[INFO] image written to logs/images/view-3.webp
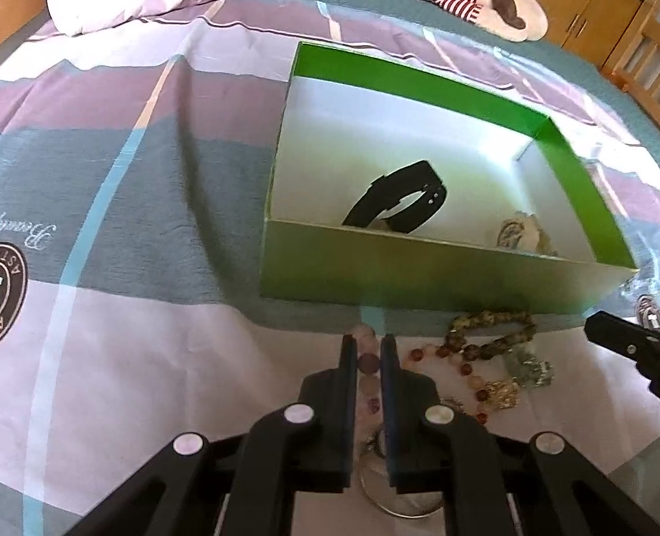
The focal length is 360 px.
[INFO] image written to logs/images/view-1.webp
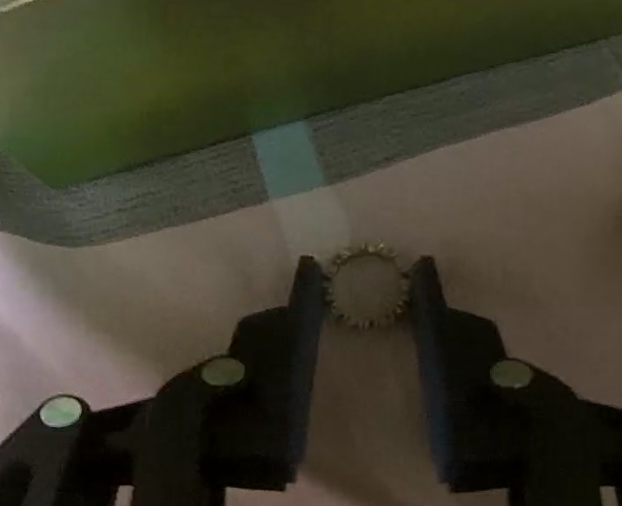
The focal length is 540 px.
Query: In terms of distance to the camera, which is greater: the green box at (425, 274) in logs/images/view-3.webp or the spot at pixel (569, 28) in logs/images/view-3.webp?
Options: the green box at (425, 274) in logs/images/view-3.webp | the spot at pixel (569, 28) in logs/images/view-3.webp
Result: the spot at pixel (569, 28) in logs/images/view-3.webp
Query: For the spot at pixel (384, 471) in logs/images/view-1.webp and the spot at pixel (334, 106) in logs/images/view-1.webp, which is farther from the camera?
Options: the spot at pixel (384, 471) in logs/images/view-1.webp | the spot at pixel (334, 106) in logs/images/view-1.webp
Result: the spot at pixel (334, 106) in logs/images/view-1.webp
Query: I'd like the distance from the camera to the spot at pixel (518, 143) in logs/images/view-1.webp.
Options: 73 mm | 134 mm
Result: 134 mm
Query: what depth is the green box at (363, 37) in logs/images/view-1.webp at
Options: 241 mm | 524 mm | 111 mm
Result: 111 mm
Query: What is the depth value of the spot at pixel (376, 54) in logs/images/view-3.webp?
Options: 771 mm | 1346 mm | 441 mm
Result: 441 mm
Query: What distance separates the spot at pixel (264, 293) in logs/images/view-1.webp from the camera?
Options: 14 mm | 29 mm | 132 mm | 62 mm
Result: 132 mm
